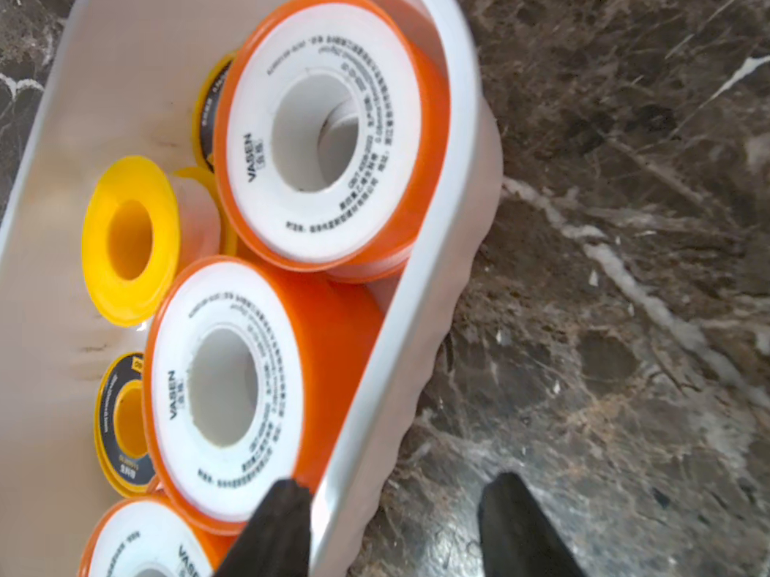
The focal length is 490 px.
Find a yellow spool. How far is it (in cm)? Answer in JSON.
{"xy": [150, 216], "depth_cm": 17.5}
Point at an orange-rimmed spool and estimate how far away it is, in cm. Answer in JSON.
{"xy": [262, 338], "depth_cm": 13.8}
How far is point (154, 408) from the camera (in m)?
0.160
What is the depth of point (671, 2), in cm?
14.6
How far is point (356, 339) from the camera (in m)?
0.145
